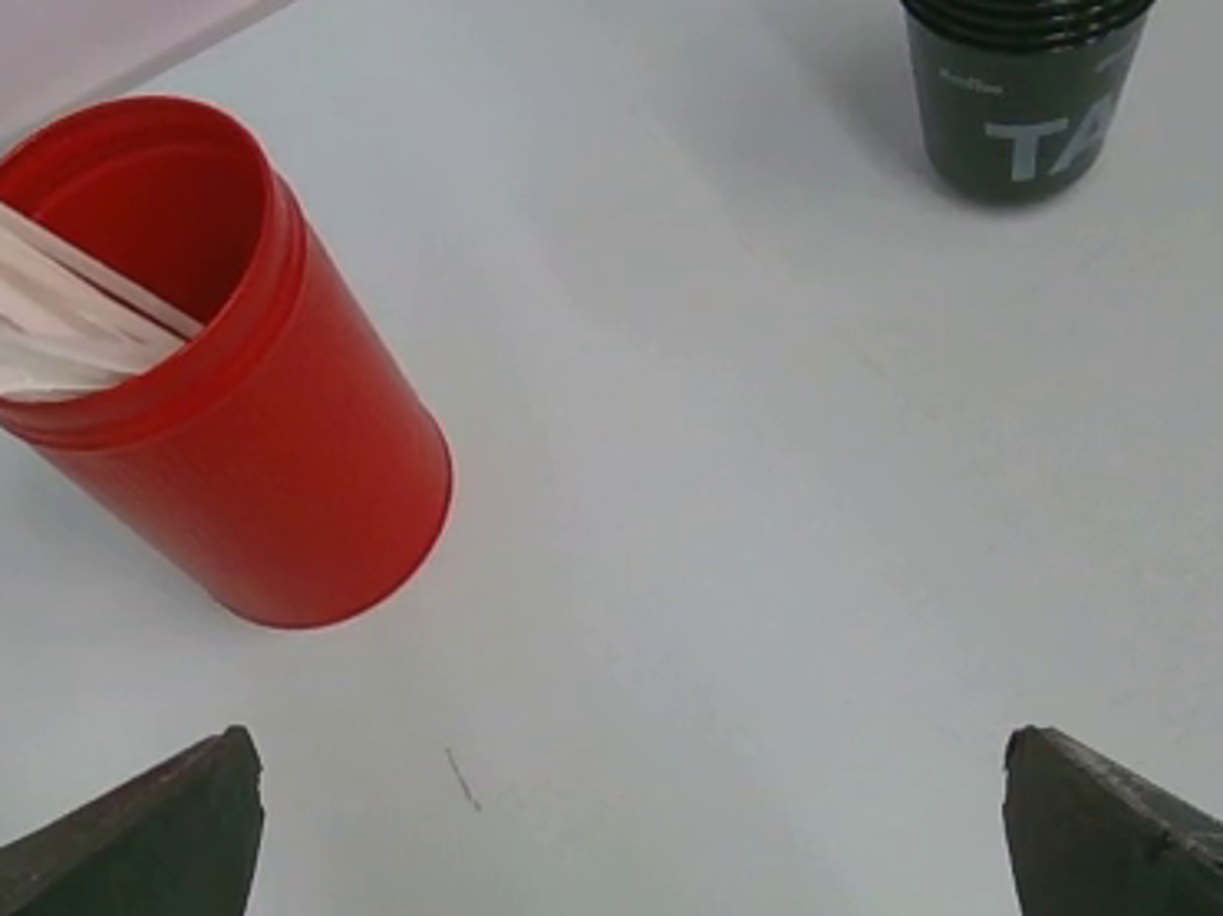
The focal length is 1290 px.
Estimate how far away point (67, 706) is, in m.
0.48
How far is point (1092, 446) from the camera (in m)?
0.44
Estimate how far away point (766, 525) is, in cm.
45.2
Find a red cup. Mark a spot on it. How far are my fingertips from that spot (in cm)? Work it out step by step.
Where the fingertips would meet: at (625, 766), depth ≈ 14.9 cm
Red cup: at (275, 456), depth ≈ 37.9 cm
Forward = object depth − fingertip depth = 37.9 − 14.9 = 23.0 cm
Right of the fingertips ≈ -10.6 cm
Down from the fingertips ≈ -6.4 cm
Total distance = √(forward² + right² + down²) = √(23.0² + (-10.6)² + (-6.4)²) = 26.1 cm
